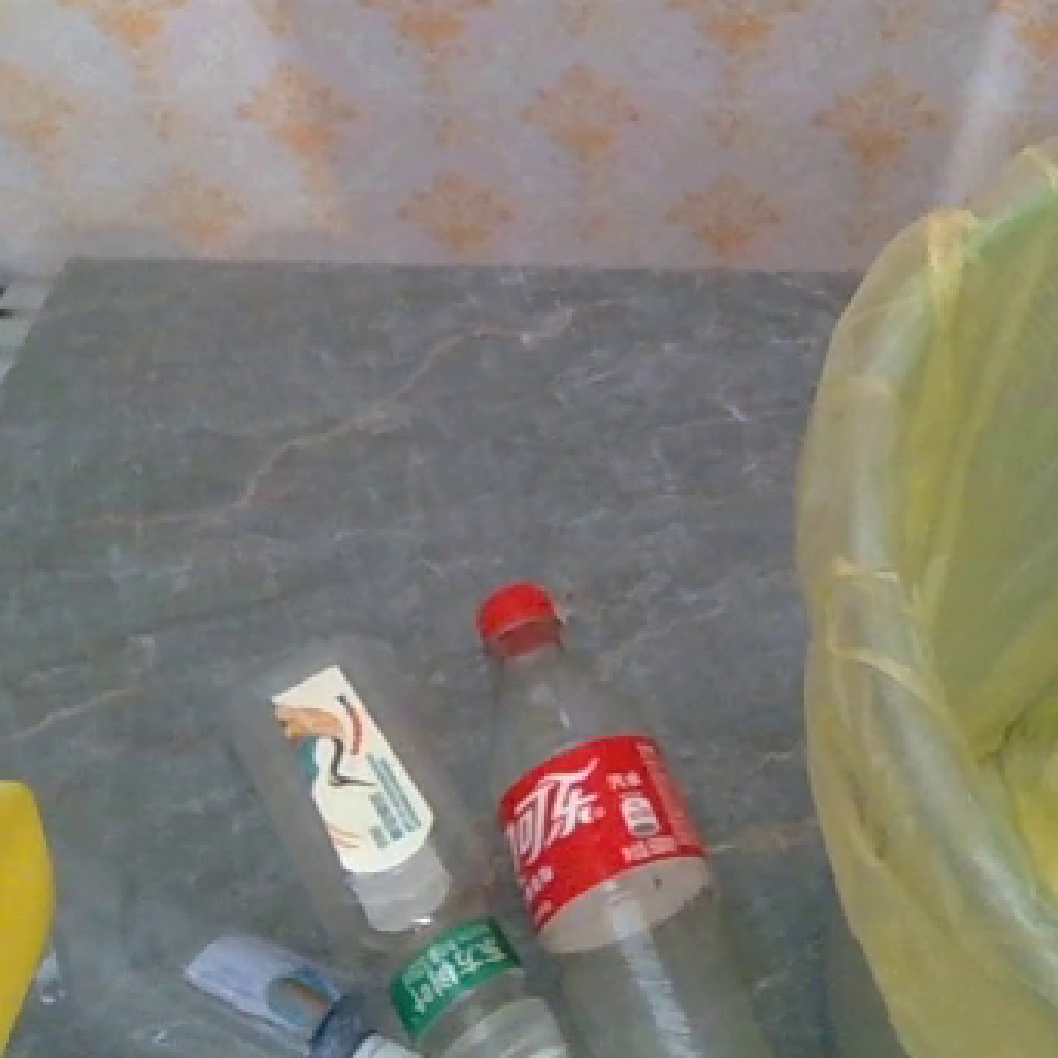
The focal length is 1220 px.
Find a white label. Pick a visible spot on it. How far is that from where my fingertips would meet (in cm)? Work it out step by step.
Where the fingertips would meet: pixel (637, 812), depth ≈ 9.4 cm
White label: pixel (372, 808), depth ≈ 39.9 cm
Forward = object depth - fingertip depth = 39.9 - 9.4 = 30.5 cm
Right of the fingertips ≈ -8.3 cm
Down from the fingertips ≈ 11.2 cm
Straight-line distance = √(forward² + right² + down²) = √(30.5² + (-8.3)² + 11.2²) = 33.5 cm
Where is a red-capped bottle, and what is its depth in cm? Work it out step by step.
Location: (614, 870)
Edges: (520, 890), (694, 826)
Size in the image = √((694 - 520)² + (890 - 826)²) = 185 px
Physical size ≈ 6.0 cm
Distance from the camera = focal length · physical size / size in the image = 1220 · 6.0 / 185 = 39.6 cm
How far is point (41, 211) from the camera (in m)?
0.66
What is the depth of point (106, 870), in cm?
40.0
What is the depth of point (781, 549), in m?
0.54
